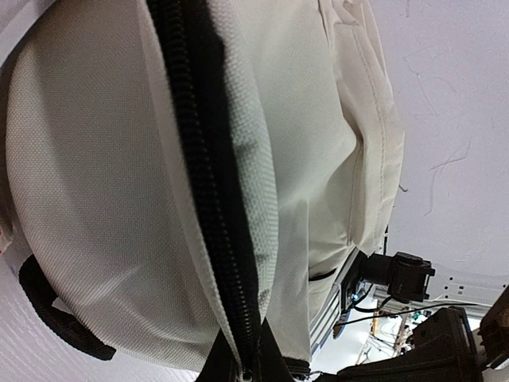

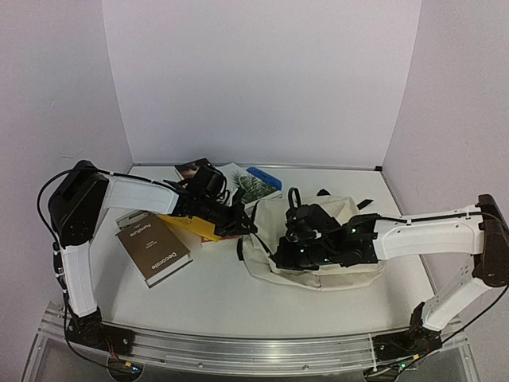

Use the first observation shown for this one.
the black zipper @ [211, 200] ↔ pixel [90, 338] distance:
89 mm.
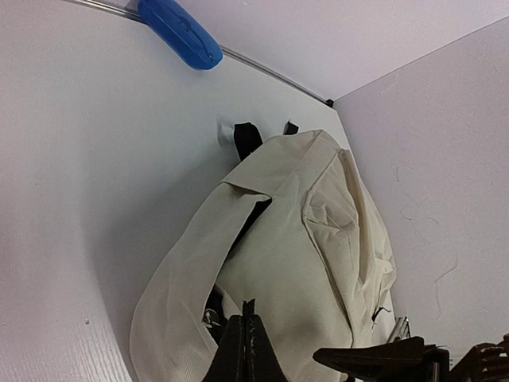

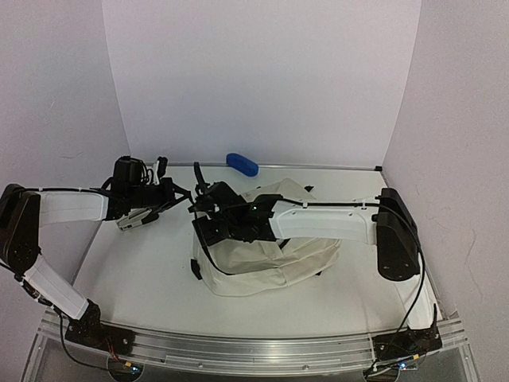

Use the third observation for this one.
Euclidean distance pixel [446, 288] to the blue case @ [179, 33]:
895 mm.
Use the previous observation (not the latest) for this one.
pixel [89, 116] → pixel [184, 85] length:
156 mm.
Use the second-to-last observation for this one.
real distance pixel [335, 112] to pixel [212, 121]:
571 mm.
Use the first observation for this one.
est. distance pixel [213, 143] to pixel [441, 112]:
573 mm.
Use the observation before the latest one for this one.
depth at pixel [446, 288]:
605 mm.
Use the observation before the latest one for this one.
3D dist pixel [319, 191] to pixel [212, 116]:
190 mm.
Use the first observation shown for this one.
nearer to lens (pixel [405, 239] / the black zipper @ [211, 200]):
The black zipper @ [211, 200].
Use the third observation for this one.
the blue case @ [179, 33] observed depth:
342 mm.
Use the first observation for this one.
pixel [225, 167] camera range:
66 mm.
